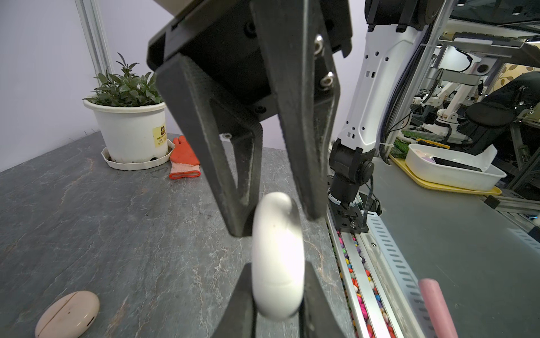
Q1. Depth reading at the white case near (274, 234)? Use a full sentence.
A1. Seen from the camera, the white case near (274, 234) lies at a depth of 72mm.

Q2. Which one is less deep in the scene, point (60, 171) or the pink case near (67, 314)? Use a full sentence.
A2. Between point (60, 171) and the pink case near (67, 314), the one closer to the camera is the pink case near (67, 314).

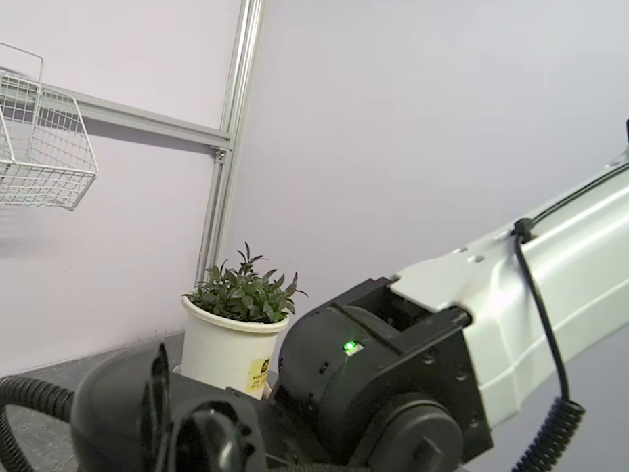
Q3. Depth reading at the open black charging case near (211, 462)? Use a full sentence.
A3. Seen from the camera, the open black charging case near (211, 462) lies at a depth of 73mm.

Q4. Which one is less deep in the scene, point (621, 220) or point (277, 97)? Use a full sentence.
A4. Between point (621, 220) and point (277, 97), the one closer to the camera is point (621, 220).

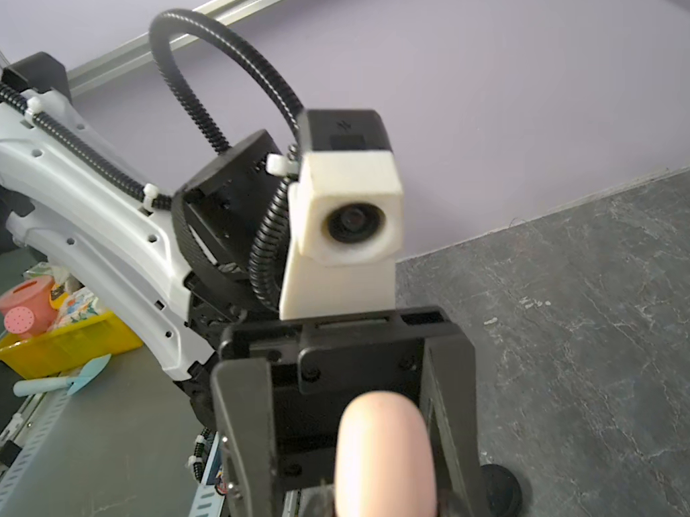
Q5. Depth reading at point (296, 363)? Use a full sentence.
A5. Seen from the camera, point (296, 363) lies at a depth of 182mm.

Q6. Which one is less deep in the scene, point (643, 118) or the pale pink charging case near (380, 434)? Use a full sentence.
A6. Between point (643, 118) and the pale pink charging case near (380, 434), the one closer to the camera is the pale pink charging case near (380, 434).

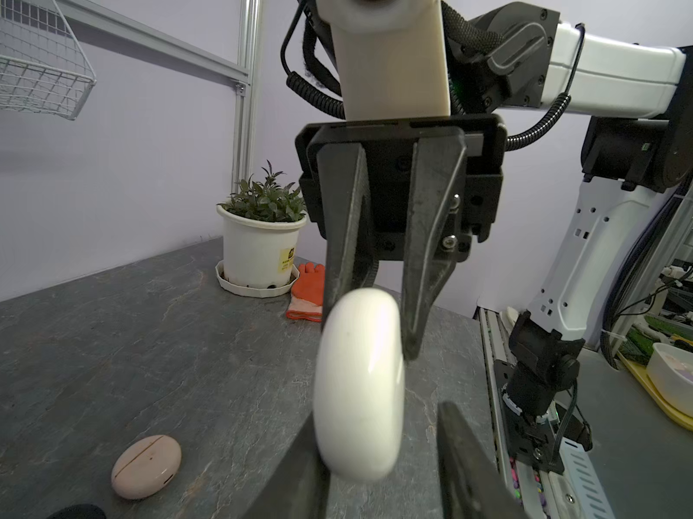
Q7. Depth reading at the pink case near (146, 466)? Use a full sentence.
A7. Seen from the camera, the pink case near (146, 466) lies at a depth of 282mm.

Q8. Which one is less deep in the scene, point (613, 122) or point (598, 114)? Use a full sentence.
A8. Between point (613, 122) and point (598, 114), the one closer to the camera is point (598, 114).

